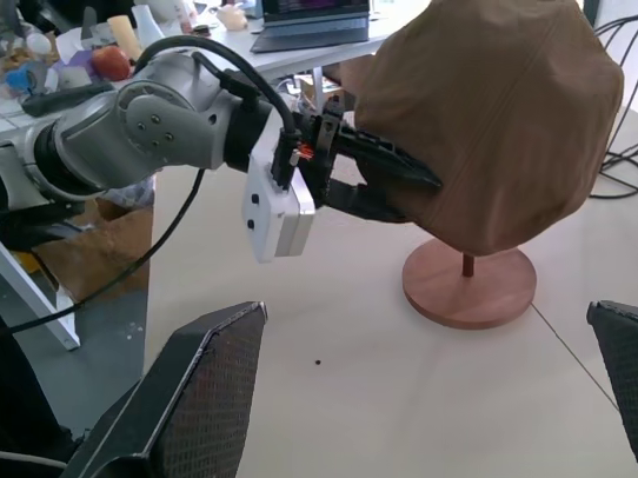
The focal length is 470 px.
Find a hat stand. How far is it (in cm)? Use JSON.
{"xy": [459, 291], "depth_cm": 48.2}
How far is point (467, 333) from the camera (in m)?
0.450
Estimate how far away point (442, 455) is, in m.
0.360
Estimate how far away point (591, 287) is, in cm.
48.1
